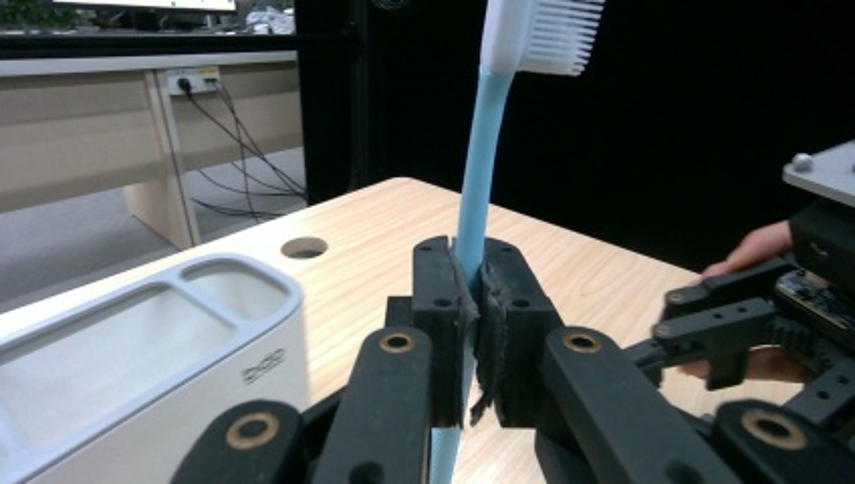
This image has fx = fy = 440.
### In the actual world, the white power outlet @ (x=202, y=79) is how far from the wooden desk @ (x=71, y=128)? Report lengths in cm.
38.8cm

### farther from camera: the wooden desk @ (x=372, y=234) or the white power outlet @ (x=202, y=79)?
The white power outlet

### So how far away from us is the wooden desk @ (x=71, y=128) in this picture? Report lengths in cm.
120.5cm

